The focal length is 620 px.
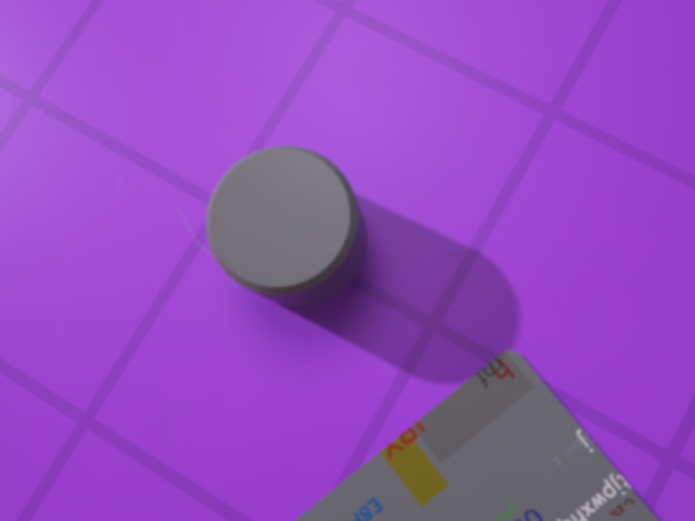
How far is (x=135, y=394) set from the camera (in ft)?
0.482

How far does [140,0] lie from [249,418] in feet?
0.365

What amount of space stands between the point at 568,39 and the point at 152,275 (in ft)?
0.382

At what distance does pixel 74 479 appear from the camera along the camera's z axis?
0.145 meters

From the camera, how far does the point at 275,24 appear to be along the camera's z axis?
0.528 ft

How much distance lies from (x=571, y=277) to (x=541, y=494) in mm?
49

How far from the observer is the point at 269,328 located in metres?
0.146

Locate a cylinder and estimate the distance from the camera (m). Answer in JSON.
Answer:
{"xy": [287, 225], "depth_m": 0.127}

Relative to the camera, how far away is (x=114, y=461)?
0.474 ft

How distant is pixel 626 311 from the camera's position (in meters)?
0.135

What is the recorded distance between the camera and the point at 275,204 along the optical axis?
0.421 ft

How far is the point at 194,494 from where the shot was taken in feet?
0.461

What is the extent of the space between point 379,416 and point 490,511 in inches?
1.23

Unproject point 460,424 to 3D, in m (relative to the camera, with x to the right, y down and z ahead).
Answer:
(0.025, 0.036, 0.134)

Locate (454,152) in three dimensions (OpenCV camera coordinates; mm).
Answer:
(26, -26, 148)
